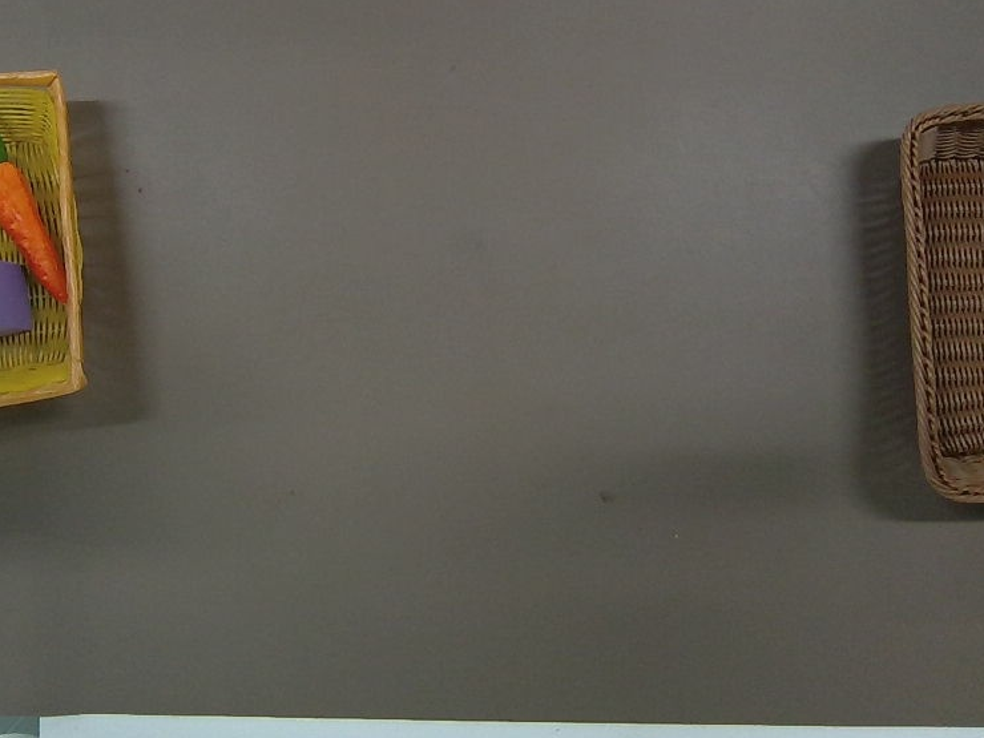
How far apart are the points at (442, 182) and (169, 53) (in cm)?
29.1
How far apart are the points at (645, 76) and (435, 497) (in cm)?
44.6
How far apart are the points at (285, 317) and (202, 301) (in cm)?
7.9
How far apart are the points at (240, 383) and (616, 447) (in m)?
0.354
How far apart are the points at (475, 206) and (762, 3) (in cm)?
34.2
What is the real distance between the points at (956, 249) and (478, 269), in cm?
44.4
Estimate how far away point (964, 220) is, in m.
0.844
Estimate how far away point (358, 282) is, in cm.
85.2
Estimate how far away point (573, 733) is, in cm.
81.8
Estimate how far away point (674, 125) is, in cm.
86.8
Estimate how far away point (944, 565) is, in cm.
83.7
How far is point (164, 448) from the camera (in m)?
0.841
